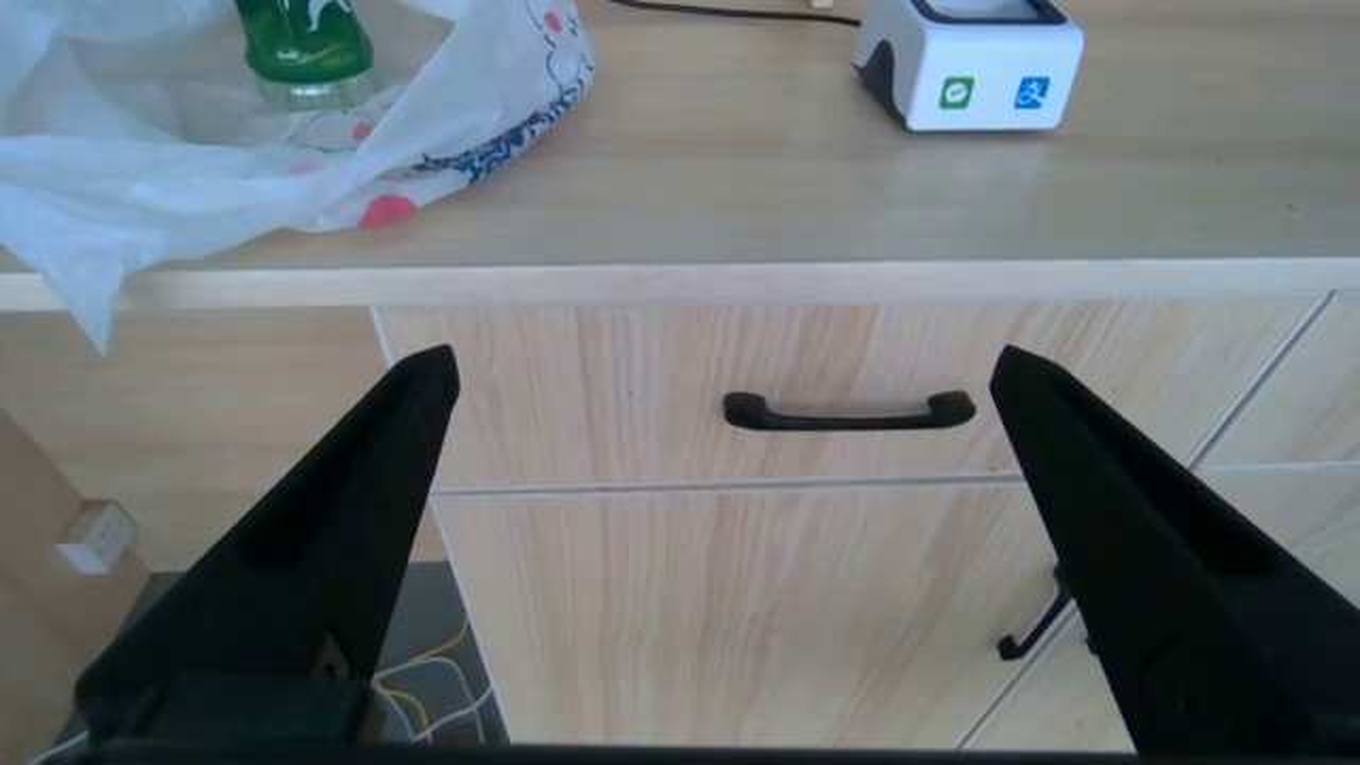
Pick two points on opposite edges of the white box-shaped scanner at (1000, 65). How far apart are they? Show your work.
Real size ≈ 12.8 cm
Opposite edges: (857, 65), (1078, 65)
Size in pixels = 1078 − 857 = 221 px
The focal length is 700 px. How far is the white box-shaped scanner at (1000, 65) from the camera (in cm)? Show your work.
Distance from the camera = focal length × real size / size in pixels = 700 × 12.8 / 221 = 40.5 cm
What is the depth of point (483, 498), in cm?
40.5
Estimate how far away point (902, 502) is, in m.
0.431
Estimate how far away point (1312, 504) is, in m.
0.464
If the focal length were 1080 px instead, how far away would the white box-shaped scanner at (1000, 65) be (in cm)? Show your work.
Distance from the camera = focal length × real size / size in pixels = 1080 × 12.8 / 221 = 62.6 cm
